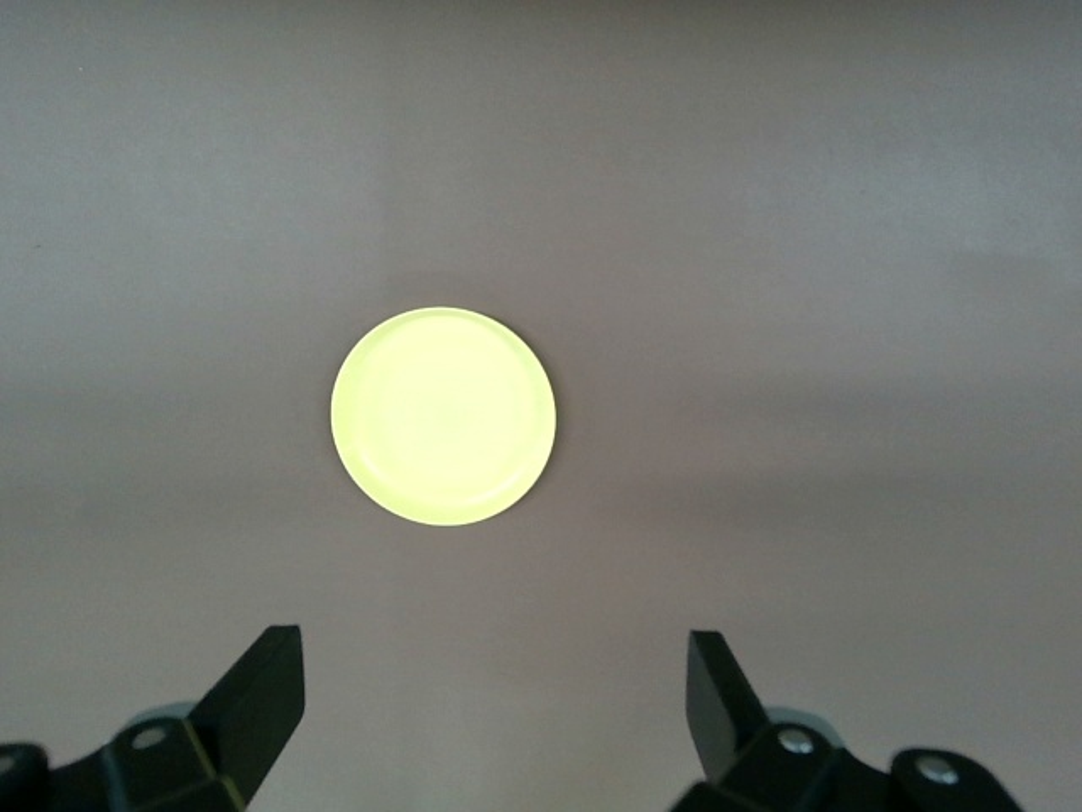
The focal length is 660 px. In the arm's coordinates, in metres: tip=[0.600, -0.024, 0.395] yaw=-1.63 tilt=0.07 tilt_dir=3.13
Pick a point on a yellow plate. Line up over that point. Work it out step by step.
Yellow plate: at (443, 416)
Going straight down, the gripper lands at: (526, 394)
Offset right in the image ≈ -0.070 m
Offset up in the image ≈ -0.018 m
Image right, in the arm's axes = (cos(yaw), sin(yaw)) = (cos(-1.63), sin(-1.63)) = (-0.059, -0.998)
Image up, in the arm's axes = (-sin(yaw), cos(yaw)) = (0.998, -0.059)
Move = offset right × image right + offset up × image up = -0.070 × (-0.059, -0.998) + (-0.018) × (0.998, -0.059) = (-0.014, 0.071) m
Target = tip + move = (0.600, -0.024) + (-0.014, 0.071) = (0.586, 0.047) m
Distance to move = √((-0.014)² + 0.071²) = 0.072 m
Already lined up (within 0.02 m)? 0.072 ≥ 0.02, so no
